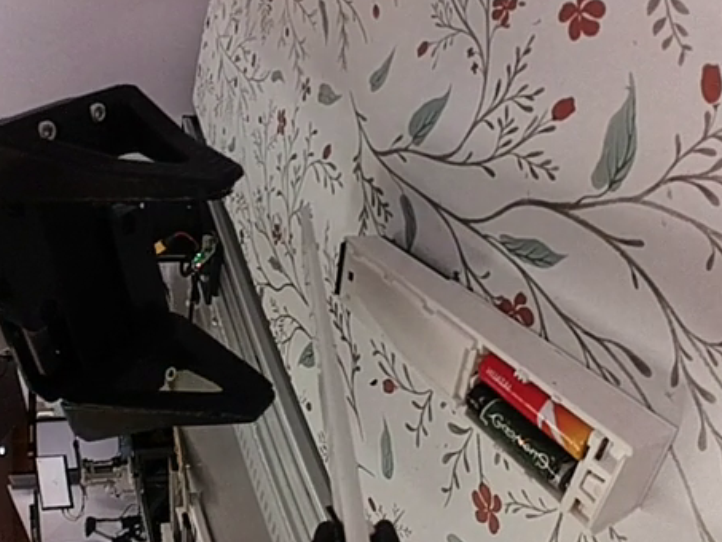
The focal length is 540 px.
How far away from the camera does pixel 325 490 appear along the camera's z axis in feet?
1.05

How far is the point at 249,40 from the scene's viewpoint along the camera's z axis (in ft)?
1.41

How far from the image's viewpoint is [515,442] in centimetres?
14.0

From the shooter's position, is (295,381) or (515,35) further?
(295,381)

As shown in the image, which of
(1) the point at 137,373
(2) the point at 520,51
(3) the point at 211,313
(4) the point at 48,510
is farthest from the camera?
(4) the point at 48,510

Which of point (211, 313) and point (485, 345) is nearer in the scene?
point (485, 345)

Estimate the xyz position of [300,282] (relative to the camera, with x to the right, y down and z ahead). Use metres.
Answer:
(-0.038, 0.007, 0.336)

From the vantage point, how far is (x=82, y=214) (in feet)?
0.61

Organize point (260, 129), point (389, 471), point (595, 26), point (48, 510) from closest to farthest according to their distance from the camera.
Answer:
point (595, 26) → point (389, 471) → point (260, 129) → point (48, 510)

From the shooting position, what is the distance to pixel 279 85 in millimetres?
362

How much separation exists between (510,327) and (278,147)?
9.89 inches

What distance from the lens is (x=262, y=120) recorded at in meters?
0.40

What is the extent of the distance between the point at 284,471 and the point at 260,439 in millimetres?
56

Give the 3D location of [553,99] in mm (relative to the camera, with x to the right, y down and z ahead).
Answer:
(58, -51, 151)

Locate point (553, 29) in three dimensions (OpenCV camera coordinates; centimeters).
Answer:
(5.9, -7.3, 14.8)

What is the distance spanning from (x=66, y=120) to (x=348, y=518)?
0.15 meters

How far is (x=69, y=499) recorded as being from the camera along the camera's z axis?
3026 mm

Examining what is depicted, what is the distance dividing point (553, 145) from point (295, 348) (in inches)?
9.31

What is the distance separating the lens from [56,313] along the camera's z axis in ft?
0.58

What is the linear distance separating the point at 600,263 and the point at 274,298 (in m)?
0.27

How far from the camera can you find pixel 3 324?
17.2 centimetres

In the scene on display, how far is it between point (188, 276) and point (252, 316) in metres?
0.22

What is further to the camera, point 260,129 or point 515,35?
point 260,129
